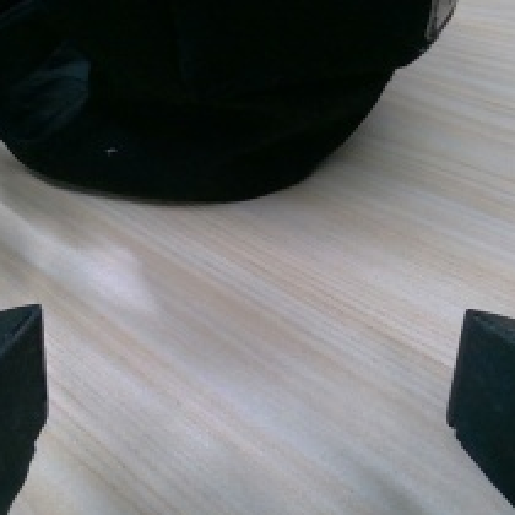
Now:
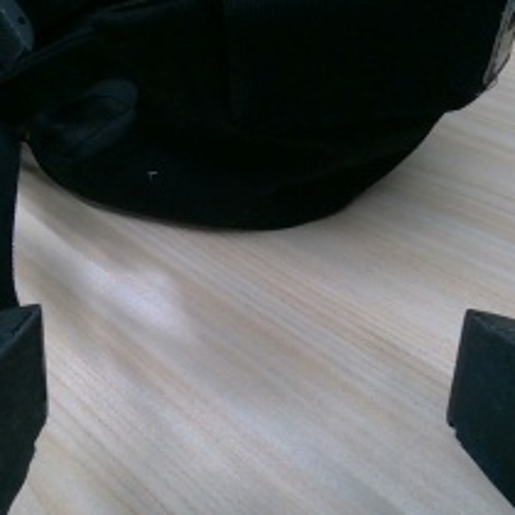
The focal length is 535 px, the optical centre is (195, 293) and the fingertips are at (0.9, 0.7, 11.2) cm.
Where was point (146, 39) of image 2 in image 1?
[93, 5]
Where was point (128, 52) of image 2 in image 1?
[76, 19]
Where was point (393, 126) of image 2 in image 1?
[342, 87]
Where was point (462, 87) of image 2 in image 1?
[406, 41]
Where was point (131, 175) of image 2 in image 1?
[90, 152]
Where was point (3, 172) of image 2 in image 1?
out of view
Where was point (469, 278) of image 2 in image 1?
[427, 241]
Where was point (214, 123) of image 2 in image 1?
[167, 91]
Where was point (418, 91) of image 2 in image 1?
[362, 46]
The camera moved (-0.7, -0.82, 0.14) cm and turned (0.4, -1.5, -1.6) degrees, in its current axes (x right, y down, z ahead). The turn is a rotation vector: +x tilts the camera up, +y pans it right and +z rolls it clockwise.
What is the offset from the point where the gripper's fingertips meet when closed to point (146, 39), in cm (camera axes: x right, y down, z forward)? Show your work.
Same point in image 1: (93, 5)
Lens distortion: small
With the camera's turn undone = (93, 5) rotated by (-0.4, 1.5, 1.6) degrees = (116, 9)
Disparity in x = 116 - 146 = -30 px
Pixels from centre = 116 - 195 = -79 px
Depth = (focal length × move right - pixels from centre × move ahead) / disparity = (535 × (-0.7) - (-79) × 0.14) / (-30) = (-374.5 - (-11.06)) / (-30) = -363.44 / (-30) = 12.1 cm
Right of the camera = (x - centre x) × depth / focal length = (146 - 195) × 12.1 / 535 = -1.1 cm
Down from the camera = (y - centre y) × depth / focal length = (39 - 293) × 12.1 / 535 = -5.7 cm
Offset = (right, down, depth) - fingertips = (-1.1, -5.7, 12.1) - (0.9, 0.7, 11.2) = (-2.0, -6.4, 0.9) cm
Between the fingers? no
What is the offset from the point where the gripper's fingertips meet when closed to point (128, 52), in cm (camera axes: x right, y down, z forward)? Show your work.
Same point in image 1: (76, 19)
Lens distortion: small
With the camera's turn undone = (76, 19) rotated by (-0.4, 1.5, 1.6) degrees = (99, 22)
Disparity in y = 22 - 52 = -30 px
Pixels from centre = 22 - 293 = -271 px
Depth = (focal length × move down - pixels from centre × move ahead) / disparity = (535 × (-0.82) - (-271) × 0.14) / (-30) = (-438.7 - (-37.94)) / (-30) = -400.76 / (-30) = 13.4 cm
Right of the camera = (x - centre x) × depth / focal length = (128 - 195) × 13.4 / 535 = -1.7 cm
Down from the camera = (y - centre y) × depth / focal length = (52 - 293) × 13.4 / 535 = -6.0 cm
Offset = (right, down, depth) - fingertips = (-1.7, -6.0, 13.4) - (0.9, 0.7, 11.2) = (-2.6, -6.7, 2.2) cm
Between the fingers? no
